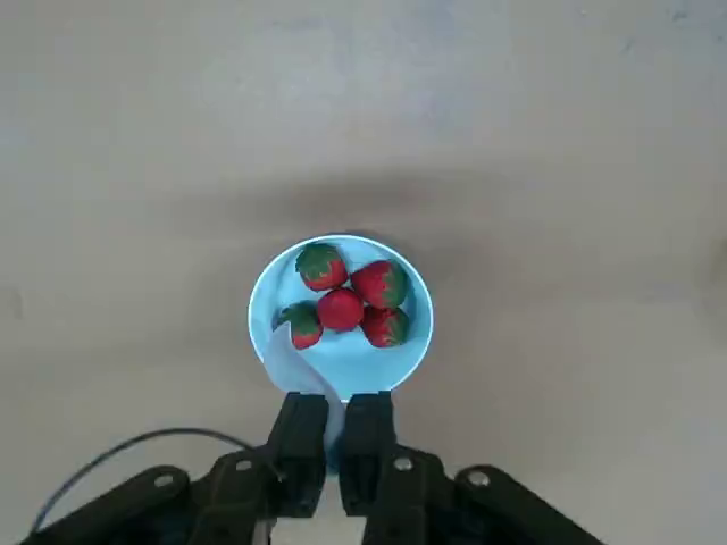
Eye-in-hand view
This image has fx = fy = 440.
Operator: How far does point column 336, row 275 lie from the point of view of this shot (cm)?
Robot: 28.8 centimetres
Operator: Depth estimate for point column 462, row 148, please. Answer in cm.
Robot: 29.8 centimetres
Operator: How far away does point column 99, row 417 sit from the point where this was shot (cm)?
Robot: 35.5 centimetres
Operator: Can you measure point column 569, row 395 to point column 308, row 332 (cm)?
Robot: 22.7 centimetres
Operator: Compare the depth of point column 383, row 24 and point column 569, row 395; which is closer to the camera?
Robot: point column 383, row 24
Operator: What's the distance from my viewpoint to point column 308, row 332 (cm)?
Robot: 29.9 centimetres
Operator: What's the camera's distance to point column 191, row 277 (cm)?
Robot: 31.9 centimetres
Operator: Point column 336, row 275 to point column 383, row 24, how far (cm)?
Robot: 16.0 centimetres
